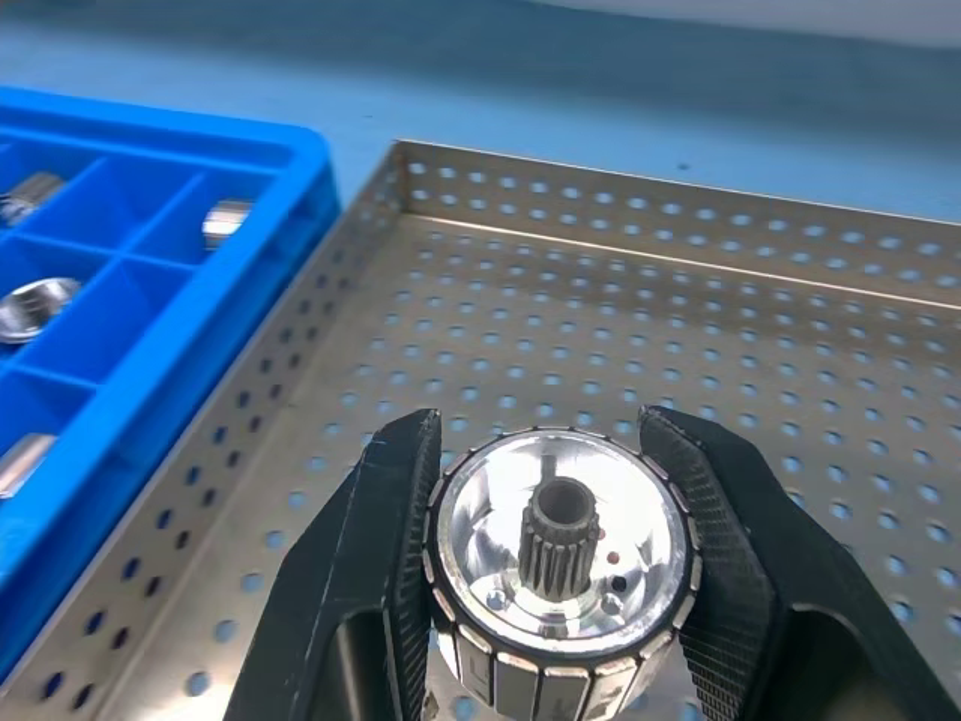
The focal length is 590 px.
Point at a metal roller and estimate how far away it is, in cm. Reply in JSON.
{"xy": [560, 562], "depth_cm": 7.1}
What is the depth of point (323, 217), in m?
0.265
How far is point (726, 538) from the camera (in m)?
0.069
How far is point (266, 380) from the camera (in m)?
0.223
